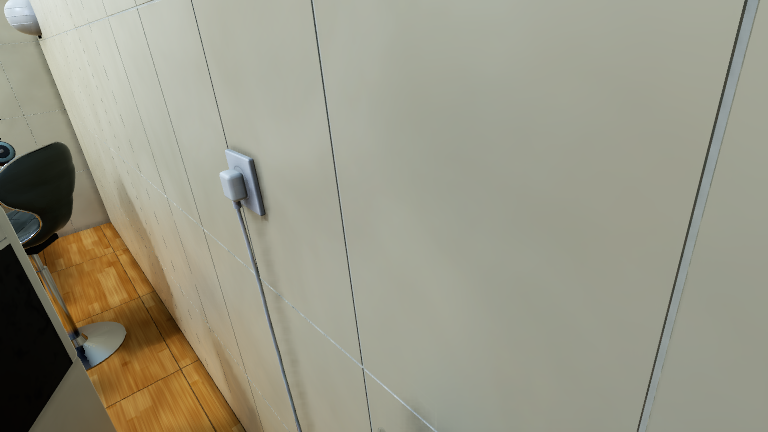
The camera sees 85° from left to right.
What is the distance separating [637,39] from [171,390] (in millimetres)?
1932

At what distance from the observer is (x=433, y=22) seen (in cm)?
25.8

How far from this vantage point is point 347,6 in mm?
314

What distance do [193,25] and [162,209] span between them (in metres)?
0.83

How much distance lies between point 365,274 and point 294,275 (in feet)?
0.63

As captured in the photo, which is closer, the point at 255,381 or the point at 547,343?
the point at 547,343

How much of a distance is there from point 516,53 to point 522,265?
0.420 ft

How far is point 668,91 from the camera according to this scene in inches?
6.97

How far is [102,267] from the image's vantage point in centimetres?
264.4

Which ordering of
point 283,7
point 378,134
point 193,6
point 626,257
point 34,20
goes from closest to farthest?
point 626,257 < point 378,134 < point 283,7 < point 193,6 < point 34,20

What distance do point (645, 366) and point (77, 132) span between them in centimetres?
349.3

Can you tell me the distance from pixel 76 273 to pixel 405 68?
9.976ft

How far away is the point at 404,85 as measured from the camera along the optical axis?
0.30 m

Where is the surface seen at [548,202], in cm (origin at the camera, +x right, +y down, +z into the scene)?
(9.4, -0.8, 23.9)

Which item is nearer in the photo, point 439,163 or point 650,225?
point 650,225

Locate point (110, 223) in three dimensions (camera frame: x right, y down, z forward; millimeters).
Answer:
(-2139, 59, 3282)

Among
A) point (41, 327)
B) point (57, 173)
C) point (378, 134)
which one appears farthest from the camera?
point (57, 173)

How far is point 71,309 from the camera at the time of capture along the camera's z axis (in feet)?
7.38

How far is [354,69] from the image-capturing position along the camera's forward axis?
33.3 cm

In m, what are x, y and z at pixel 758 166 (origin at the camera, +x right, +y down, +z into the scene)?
(0.145, -0.019, 0.163)

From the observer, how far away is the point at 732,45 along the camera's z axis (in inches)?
6.17

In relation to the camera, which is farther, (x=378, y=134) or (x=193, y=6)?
(x=193, y=6)

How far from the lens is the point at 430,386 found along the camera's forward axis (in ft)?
1.34
